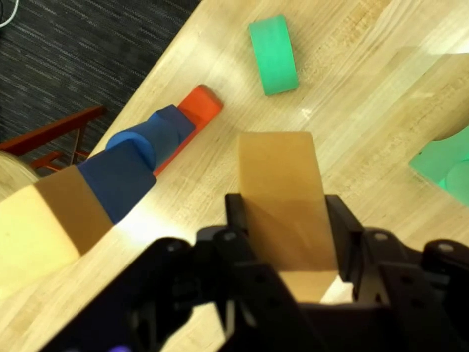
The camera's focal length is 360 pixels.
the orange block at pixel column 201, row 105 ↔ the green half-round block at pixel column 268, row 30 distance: 4.0 inches
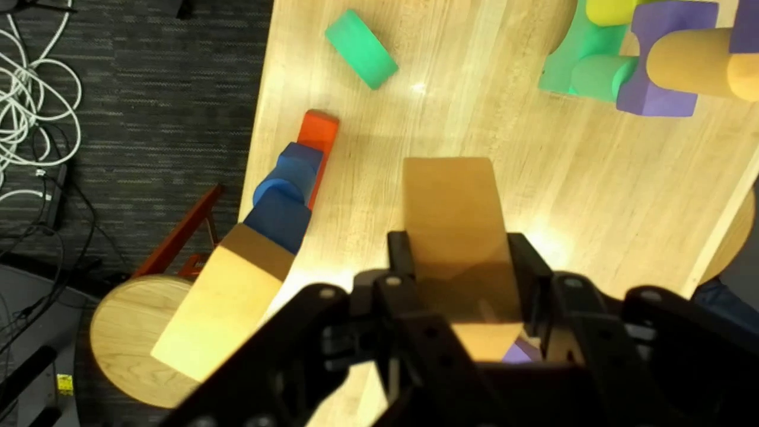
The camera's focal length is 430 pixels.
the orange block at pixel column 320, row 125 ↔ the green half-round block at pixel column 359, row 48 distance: 3.4 inches
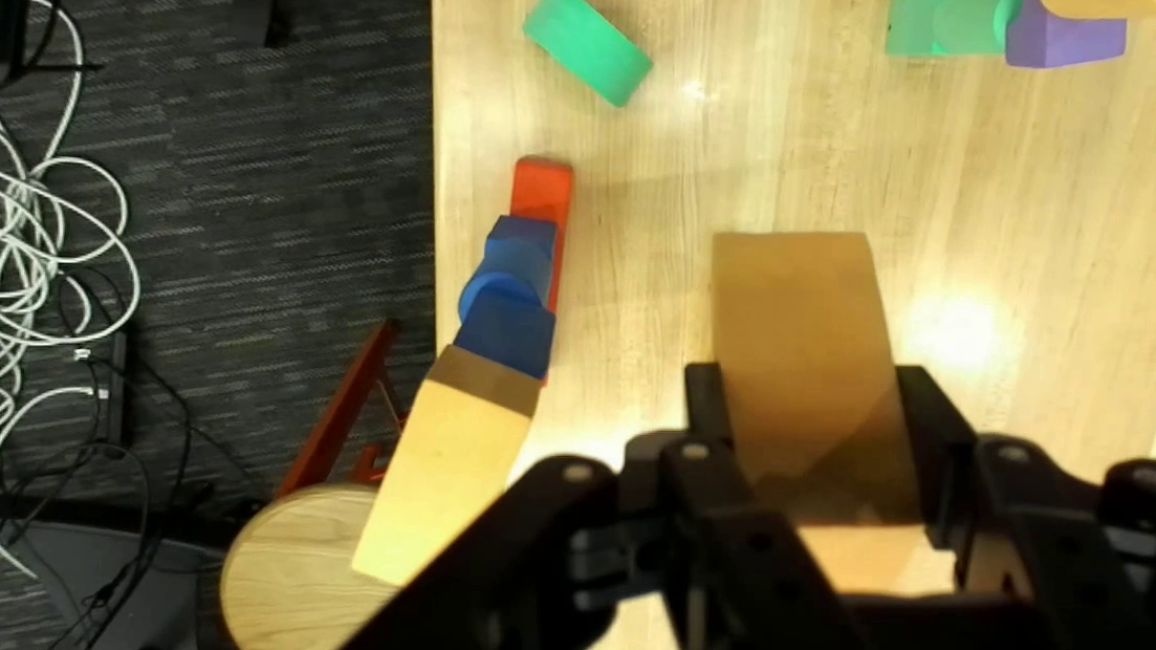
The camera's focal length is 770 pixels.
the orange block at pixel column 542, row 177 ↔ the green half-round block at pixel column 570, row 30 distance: 3.5 inches
